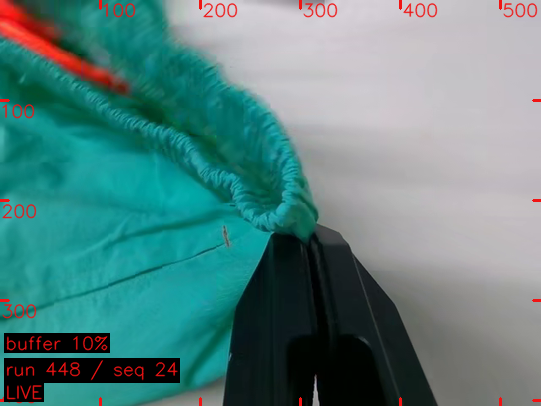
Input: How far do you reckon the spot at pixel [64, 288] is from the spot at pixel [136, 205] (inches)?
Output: 1.7 inches
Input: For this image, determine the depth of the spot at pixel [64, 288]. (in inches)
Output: 5.0 inches
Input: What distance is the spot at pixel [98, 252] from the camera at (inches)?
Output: 5.0 inches
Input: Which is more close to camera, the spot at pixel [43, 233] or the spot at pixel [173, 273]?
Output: the spot at pixel [173, 273]
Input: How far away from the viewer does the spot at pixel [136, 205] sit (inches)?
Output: 5.1 inches
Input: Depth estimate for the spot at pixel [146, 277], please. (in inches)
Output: 4.7 inches
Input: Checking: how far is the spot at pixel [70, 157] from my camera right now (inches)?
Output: 5.8 inches
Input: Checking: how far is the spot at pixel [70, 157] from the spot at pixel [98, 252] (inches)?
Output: 1.9 inches
